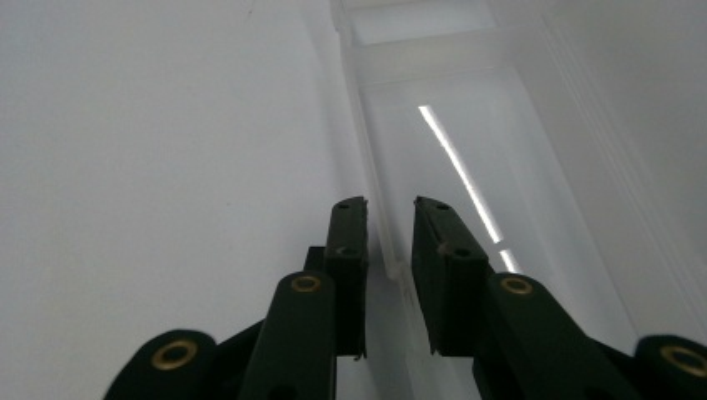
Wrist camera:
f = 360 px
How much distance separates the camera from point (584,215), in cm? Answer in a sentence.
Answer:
Seen from the camera, point (584,215) lies at a depth of 10.5 cm.
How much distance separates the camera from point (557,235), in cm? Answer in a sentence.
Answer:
Seen from the camera, point (557,235) lies at a depth of 10.2 cm.
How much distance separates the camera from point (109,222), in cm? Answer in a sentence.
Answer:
Seen from the camera, point (109,222) lies at a depth of 11.8 cm.
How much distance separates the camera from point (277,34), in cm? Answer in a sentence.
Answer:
Seen from the camera, point (277,34) lies at a depth of 15.0 cm.
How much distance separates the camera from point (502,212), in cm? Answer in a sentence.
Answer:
Seen from the camera, point (502,212) lies at a depth of 10.5 cm.
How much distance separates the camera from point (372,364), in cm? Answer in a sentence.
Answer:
Seen from the camera, point (372,364) lies at a depth of 9.1 cm.
